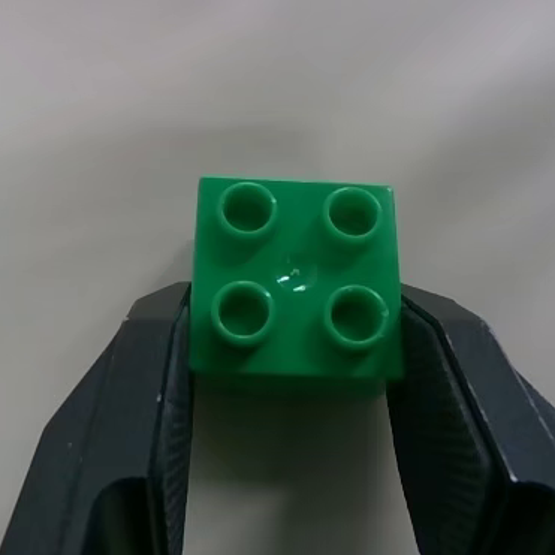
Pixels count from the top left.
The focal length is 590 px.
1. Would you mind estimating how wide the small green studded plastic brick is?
31 millimeters
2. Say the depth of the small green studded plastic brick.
88 millimeters
